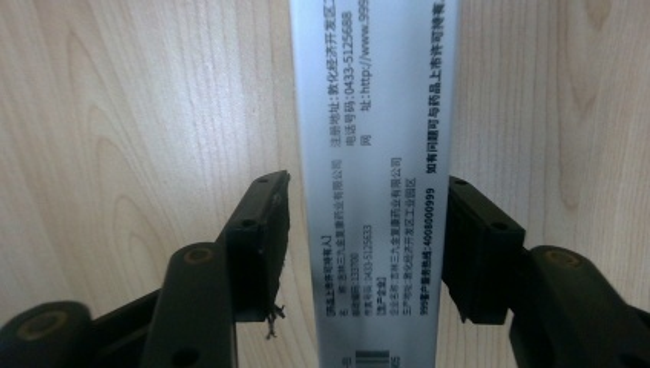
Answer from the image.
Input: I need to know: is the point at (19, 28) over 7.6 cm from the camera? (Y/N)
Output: Y
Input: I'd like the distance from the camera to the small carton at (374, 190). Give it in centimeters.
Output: I'd estimate 6.7 cm.
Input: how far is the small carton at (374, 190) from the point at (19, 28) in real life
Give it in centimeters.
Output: roughly 17.3 cm
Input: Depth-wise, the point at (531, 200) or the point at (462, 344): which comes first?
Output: The point at (531, 200) sits closer.
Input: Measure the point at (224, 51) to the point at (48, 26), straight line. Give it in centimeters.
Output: They're about 7.5 cm apart.
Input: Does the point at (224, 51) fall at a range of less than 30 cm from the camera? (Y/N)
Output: Y
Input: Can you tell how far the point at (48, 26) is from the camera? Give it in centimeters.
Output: Approximately 14.1 cm.
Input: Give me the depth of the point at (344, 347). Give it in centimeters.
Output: Maybe 8.0 cm.
